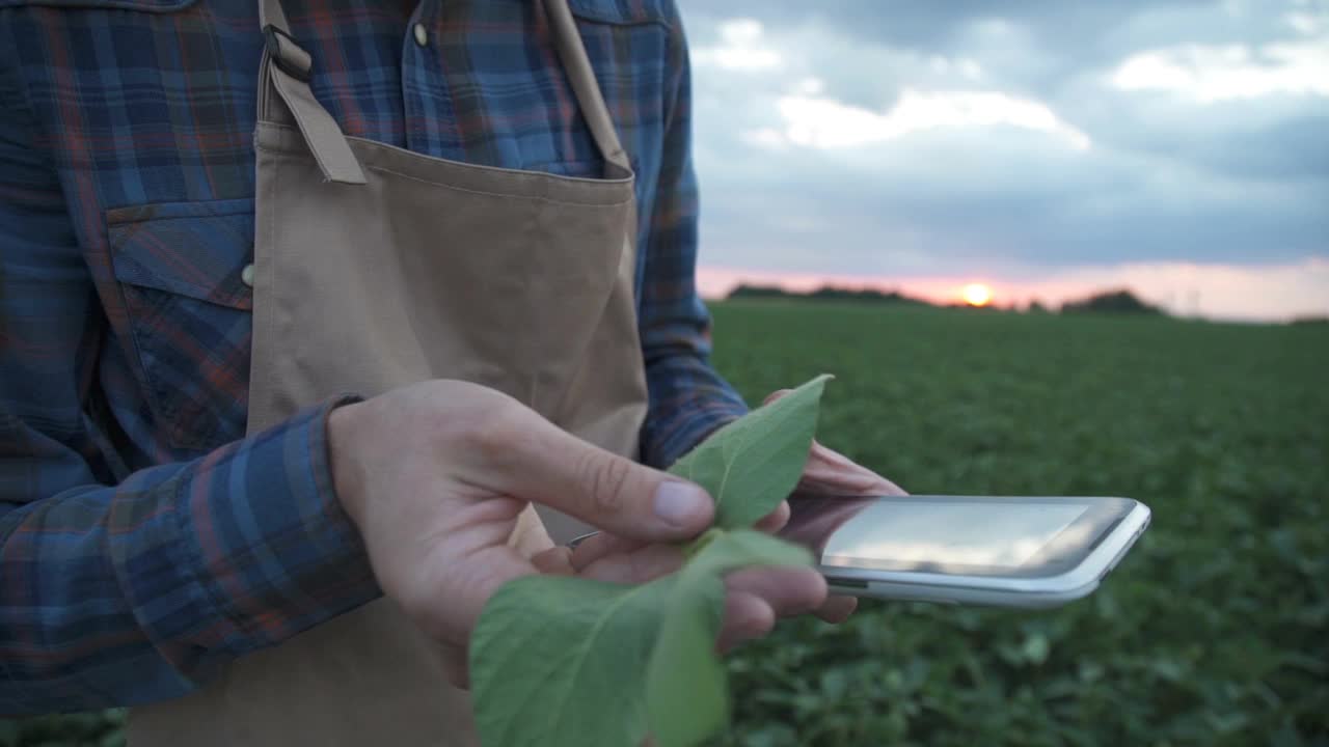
what is distance of the shirt chest pocket at pixel (189,311) to the camera
In centimetres, please. About 64.0cm.
Roughly how long would you say the shirt chest pocket at pixel (189,311) is, in centimetres? About 13.0cm.
